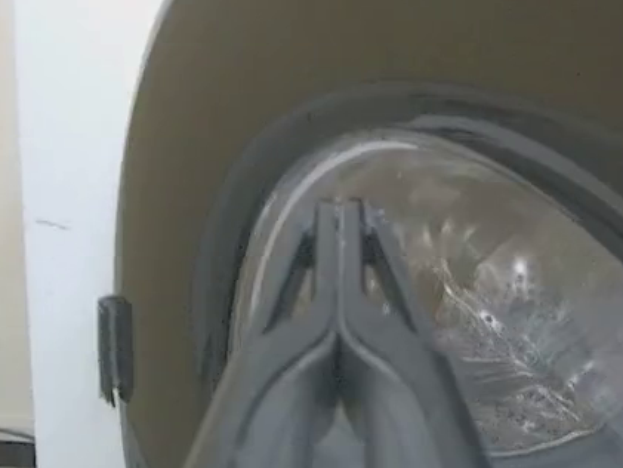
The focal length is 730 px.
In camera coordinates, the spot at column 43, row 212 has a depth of 43.5 centimetres.
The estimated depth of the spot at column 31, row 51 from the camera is 41.3 centimetres.
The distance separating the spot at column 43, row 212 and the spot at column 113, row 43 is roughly 10.8 centimetres.
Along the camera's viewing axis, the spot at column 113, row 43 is 41.1 centimetres out.
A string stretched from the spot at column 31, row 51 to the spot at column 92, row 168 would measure 7.4 centimetres.
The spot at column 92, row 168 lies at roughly 42.6 centimetres from the camera.
